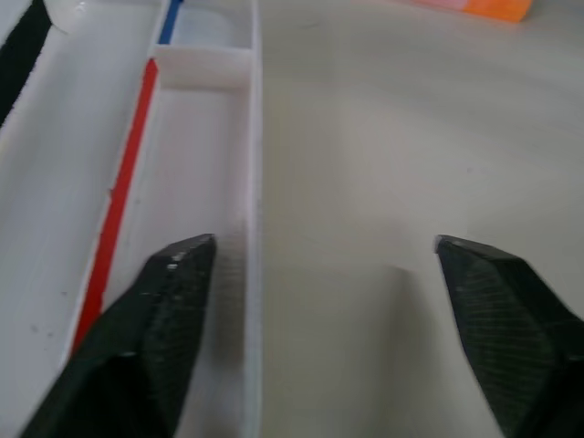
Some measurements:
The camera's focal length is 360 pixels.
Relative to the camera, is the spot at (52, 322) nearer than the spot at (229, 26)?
Yes
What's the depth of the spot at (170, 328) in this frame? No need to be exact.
7 cm
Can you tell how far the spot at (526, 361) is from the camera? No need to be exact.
6 cm
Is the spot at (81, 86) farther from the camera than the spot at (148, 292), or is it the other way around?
The spot at (81, 86)
